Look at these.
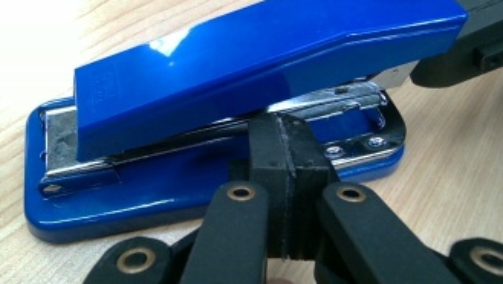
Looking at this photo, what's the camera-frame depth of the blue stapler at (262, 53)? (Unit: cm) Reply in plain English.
From where the picture was taken, the blue stapler at (262, 53) is about 8.4 centimeters away.

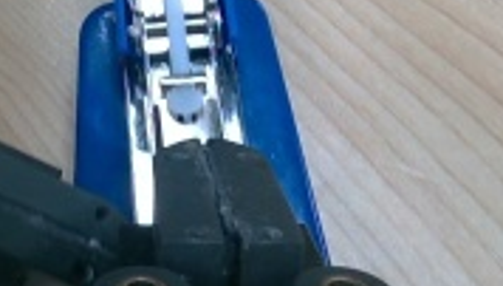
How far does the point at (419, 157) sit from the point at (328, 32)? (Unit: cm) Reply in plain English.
As the crow flies, the point at (328, 32) to the point at (419, 157) is 4.1 centimeters.

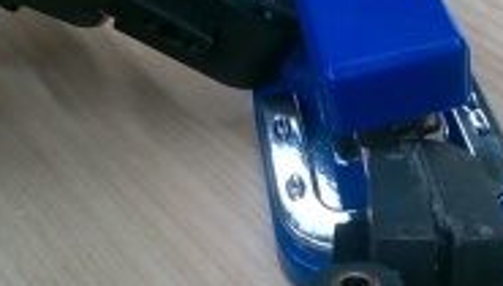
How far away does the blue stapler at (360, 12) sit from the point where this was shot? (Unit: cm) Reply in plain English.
In camera coordinates, the blue stapler at (360, 12) has a depth of 8.3 centimeters.

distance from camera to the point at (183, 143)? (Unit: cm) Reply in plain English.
In this image, the depth of the point at (183, 143) is roughly 16.8 centimeters.

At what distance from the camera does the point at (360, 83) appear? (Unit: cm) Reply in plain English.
The estimated depth of the point at (360, 83) from the camera is 7.7 centimeters.

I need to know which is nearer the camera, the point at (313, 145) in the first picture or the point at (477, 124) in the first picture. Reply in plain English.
Comparing how far the point at (313, 145) in the first picture and the point at (477, 124) in the first picture are from the camera, the nearer is the point at (313, 145) in the first picture.

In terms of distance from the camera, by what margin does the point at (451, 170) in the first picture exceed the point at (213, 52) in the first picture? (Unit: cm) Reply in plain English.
Along the optical axis, the point at (451, 170) in the first picture is offset behind the point at (213, 52) in the first picture by 5.2 centimeters.

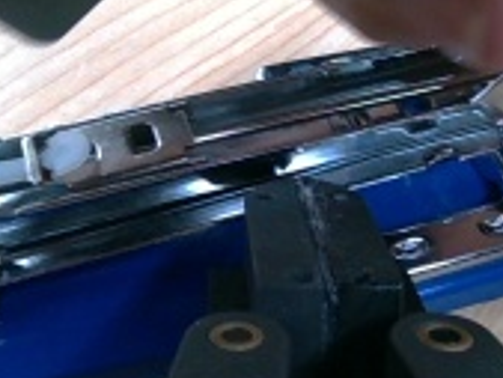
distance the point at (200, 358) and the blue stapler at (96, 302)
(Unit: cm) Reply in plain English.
The straight-line distance between the point at (200, 358) and the blue stapler at (96, 302) is 4.7 centimeters.

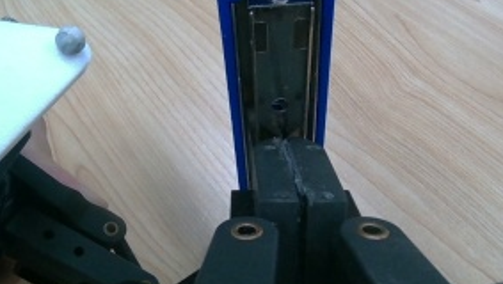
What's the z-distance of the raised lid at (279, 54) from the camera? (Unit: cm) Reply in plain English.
The raised lid at (279, 54) sits 9.7 centimeters from the camera.

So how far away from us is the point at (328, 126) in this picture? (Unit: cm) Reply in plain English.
The depth of the point at (328, 126) is 21.7 centimeters.

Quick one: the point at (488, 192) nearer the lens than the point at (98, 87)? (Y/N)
Y

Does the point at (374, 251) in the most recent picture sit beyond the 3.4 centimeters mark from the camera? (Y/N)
Y

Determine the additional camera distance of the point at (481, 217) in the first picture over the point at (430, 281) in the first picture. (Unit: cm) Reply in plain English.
The point at (481, 217) in the first picture is more remote from the camera than the point at (430, 281) in the first picture by 9.1 centimeters.

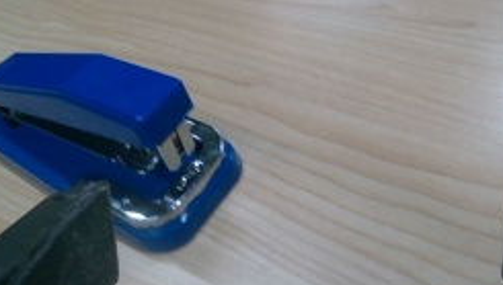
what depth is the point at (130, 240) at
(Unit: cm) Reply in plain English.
The distance from the camera to the point at (130, 240) is 17.7 centimeters.

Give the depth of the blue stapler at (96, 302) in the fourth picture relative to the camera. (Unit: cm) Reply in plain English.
The estimated depth of the blue stapler at (96, 302) in the fourth picture from the camera is 10.5 centimeters.

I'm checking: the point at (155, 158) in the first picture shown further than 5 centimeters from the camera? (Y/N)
Y

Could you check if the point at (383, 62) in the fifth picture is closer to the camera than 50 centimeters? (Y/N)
Y

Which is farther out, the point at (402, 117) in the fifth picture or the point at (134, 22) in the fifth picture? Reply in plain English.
Of the point at (402, 117) in the fifth picture and the point at (134, 22) in the fifth picture, the camera is farther from the point at (134, 22) in the fifth picture.

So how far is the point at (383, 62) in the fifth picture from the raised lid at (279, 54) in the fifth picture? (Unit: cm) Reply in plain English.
Between the point at (383, 62) in the fifth picture and the raised lid at (279, 54) in the fifth picture, the distance is 16.6 centimeters.

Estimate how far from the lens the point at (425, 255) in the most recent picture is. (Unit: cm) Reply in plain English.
The camera sees the point at (425, 255) in the most recent picture at a depth of 15.6 centimeters.

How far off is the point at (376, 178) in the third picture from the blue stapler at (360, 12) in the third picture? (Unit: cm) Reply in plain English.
A string stretched from the blue stapler at (360, 12) in the third picture to the point at (376, 178) in the third picture would measure 2.4 centimeters.

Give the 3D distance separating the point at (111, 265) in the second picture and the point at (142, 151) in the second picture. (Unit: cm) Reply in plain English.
The actual distance between the point at (111, 265) in the second picture and the point at (142, 151) in the second picture is close to 3.3 centimeters.

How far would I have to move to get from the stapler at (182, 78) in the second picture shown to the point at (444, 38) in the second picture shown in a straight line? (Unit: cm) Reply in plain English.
A string stretched from the stapler at (182, 78) in the second picture shown to the point at (444, 38) in the second picture shown would measure 9.1 centimeters.

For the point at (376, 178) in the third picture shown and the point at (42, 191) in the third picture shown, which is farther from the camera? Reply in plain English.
Given the point at (376, 178) in the third picture shown and the point at (42, 191) in the third picture shown, the farther one from the lens is the point at (42, 191) in the third picture shown.

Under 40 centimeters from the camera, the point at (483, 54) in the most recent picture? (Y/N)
Y

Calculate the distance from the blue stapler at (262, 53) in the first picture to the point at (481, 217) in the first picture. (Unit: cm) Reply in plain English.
The real-world distance between the blue stapler at (262, 53) in the first picture and the point at (481, 217) in the first picture is approximately 10.9 centimeters.

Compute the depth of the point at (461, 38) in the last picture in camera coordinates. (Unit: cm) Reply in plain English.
Measured from the camera, the point at (461, 38) in the last picture is 23.9 centimeters away.

